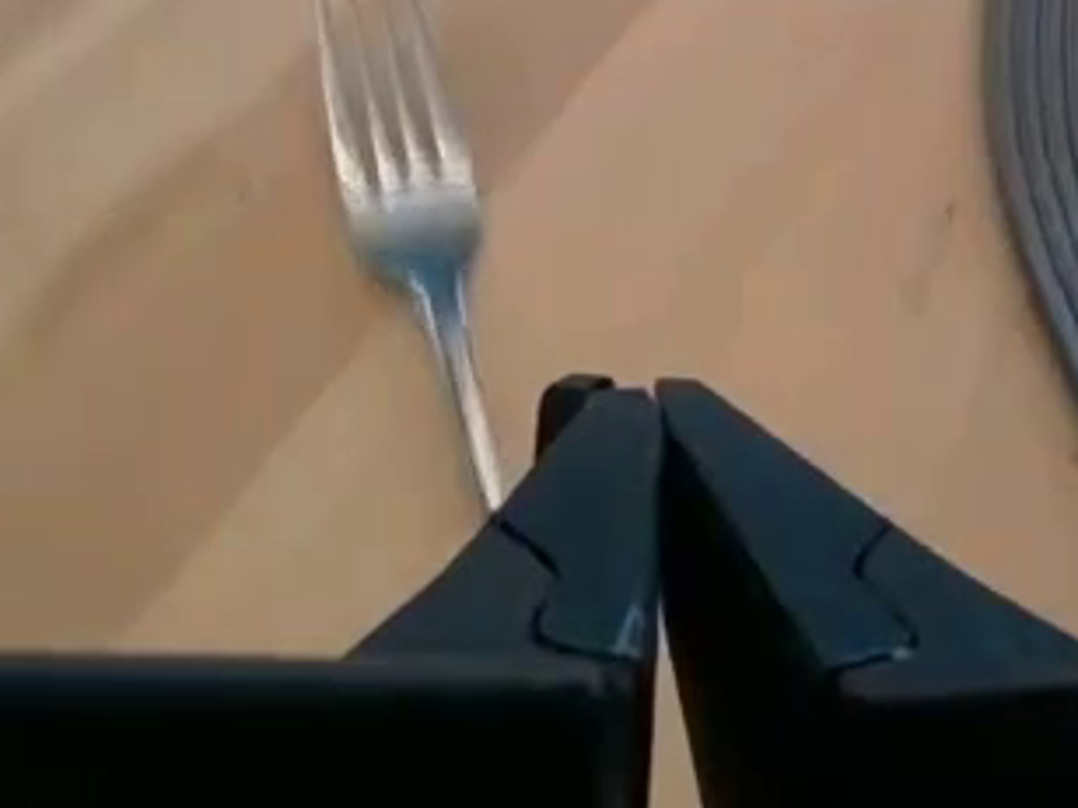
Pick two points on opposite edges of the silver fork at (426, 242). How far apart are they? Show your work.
Physical span ≈ 2.4 cm
Opposite edges: (362, 258), (480, 229)
Apparent span = √((480 - 362)² + (258 - 229)²) = 122 px
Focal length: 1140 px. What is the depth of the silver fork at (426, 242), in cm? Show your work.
Depth = focal length × physical span / apparent span = 1140 × 2.4 / 122 = 22.4 cm
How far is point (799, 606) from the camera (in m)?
0.062
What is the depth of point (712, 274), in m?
0.220
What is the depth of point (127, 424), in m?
0.205
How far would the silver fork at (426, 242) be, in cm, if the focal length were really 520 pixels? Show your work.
Depth = focal length × physical span / apparent span = 520 × 2.4 / 122 = 10.2 cm
